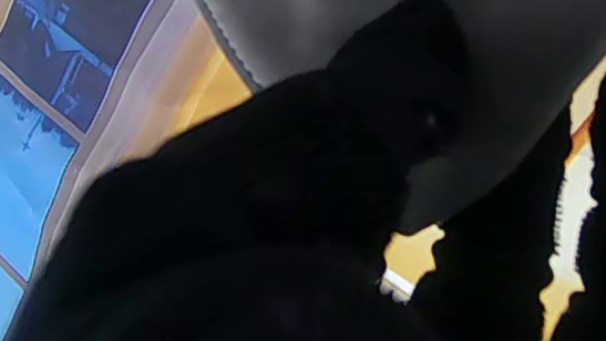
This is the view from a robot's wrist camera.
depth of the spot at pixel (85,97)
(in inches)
30.0 in
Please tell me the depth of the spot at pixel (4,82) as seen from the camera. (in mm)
840 mm
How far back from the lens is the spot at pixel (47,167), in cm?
79.6 cm
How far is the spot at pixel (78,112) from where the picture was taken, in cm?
76.9 cm
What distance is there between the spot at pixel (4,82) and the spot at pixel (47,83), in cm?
7.6 cm
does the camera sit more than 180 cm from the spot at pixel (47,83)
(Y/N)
N
